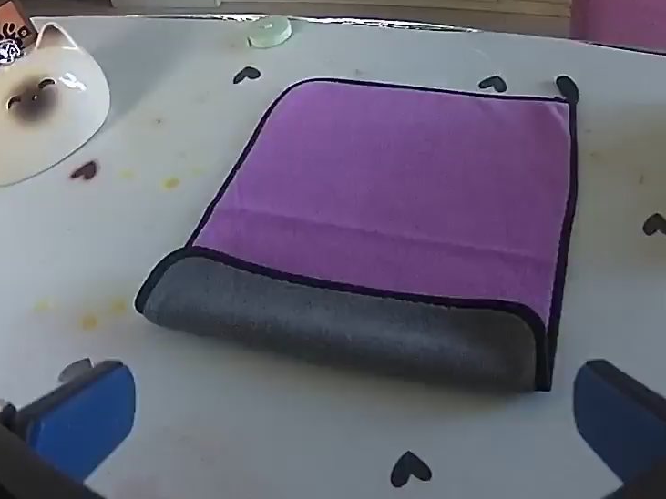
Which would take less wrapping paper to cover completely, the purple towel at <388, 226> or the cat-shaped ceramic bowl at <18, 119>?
the cat-shaped ceramic bowl
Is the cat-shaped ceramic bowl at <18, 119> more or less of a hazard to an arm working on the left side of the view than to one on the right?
more
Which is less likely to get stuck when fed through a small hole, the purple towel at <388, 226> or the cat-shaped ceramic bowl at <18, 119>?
the cat-shaped ceramic bowl
